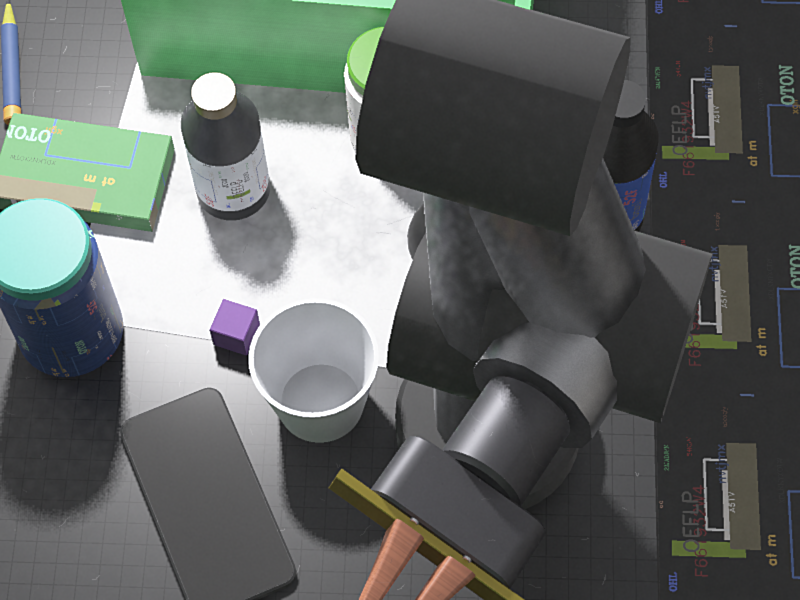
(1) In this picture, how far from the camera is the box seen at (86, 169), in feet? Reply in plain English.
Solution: The distance between the lens and the box seen at (86, 169) is 4.7 feet.
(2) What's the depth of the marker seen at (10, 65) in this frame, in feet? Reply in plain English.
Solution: In camera coordinates, the marker seen at (10, 65) has a depth of 4.9 feet.
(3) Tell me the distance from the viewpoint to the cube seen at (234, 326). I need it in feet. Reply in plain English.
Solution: The z-distance from the camera to the cube seen at (234, 326) is 4.5 feet.
